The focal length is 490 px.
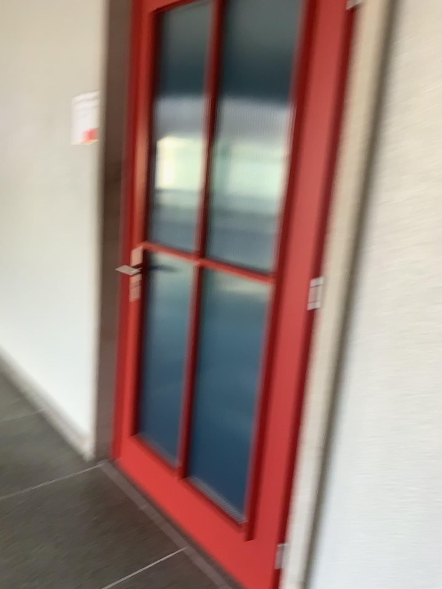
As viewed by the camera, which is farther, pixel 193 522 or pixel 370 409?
pixel 193 522

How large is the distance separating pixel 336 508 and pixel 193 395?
0.74 metres

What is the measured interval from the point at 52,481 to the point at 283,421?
4.12 feet

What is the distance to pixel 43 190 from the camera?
2.74m

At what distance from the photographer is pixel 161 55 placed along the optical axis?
198cm

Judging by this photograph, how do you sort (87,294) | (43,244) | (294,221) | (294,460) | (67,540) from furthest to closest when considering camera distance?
1. (43,244)
2. (87,294)
3. (67,540)
4. (294,460)
5. (294,221)

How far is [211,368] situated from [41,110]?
1790 millimetres

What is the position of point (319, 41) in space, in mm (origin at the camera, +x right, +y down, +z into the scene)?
(261, -670, 1311)

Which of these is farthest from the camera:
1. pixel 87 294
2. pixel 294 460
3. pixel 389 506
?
pixel 87 294

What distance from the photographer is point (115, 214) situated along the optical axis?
2.15 meters

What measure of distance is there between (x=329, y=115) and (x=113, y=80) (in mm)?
1127

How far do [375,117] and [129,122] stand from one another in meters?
1.25

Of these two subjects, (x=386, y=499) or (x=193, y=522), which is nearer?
(x=386, y=499)

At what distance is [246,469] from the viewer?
1.70 meters

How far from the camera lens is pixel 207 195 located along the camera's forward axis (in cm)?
172

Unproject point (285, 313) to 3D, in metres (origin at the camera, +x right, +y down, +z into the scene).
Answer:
(0.19, 0.06, 1.48)

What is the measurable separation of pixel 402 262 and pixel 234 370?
2.58 ft

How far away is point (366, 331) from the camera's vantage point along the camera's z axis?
1.22 m

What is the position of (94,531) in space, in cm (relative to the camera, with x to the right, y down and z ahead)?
(-50, 94, 193)

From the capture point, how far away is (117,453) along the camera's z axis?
2.39 meters

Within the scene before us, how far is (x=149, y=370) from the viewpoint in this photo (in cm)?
244

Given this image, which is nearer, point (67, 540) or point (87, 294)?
point (67, 540)

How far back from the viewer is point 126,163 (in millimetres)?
2105
